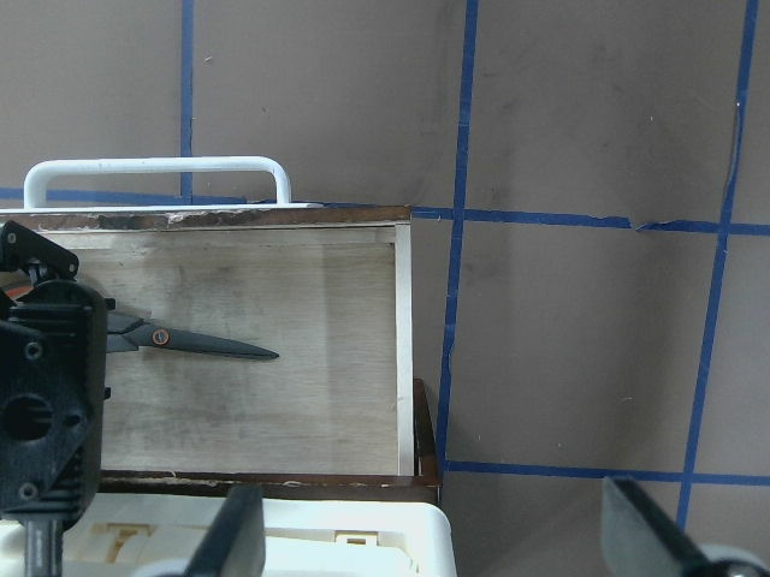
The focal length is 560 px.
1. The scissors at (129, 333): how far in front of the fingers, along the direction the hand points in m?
0.225 m
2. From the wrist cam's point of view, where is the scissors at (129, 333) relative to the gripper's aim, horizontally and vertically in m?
Left 0.192 m and up 0.004 m
